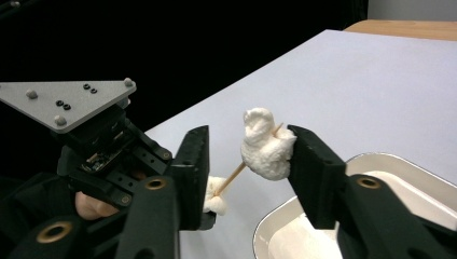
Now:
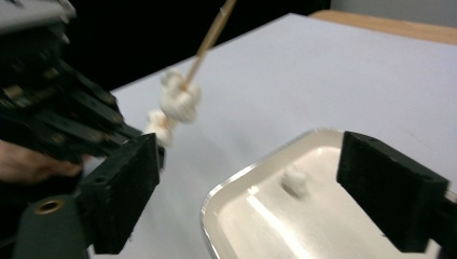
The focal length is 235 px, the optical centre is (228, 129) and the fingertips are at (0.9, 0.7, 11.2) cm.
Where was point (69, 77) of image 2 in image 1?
[133, 135]
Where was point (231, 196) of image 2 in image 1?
[279, 224]
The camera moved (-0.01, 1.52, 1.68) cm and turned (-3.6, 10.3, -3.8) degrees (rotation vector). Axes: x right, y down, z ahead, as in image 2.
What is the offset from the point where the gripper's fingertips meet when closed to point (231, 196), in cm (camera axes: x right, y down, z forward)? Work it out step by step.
Same point in image 1: (279, 224)
Lens distortion: small
Without the rotation = (279, 224) rotated by (3.6, -10.3, 3.8) degrees = (230, 207)
Shift in y = 207 − 196 = 11 px
Pixels from centre = 207 − 129 = 78 px
Depth = (focal length × move down − pixels from centre × move ahead) / shift = (235 × 1.52 − 78 × 1.68) / 11 = (357.2 − 131.04) / 11 = 226.16 / 11 = 20.6 cm
Right of the camera = (x − centre x) × depth / focal length = (231 − 228) × 20.6 / 235 = 0.3 cm
Down from the camera = (y − centre y) × depth / focal length = (196 − 129) × 20.6 / 235 = 5.9 cm
Offset = (right, down, depth) − fingertips = (0.3, 5.9, 20.6) − (0.9, 0.7, 11.2) = (-0.6, 5.2, 9.4) cm
Is that point where the fingertips would close? no
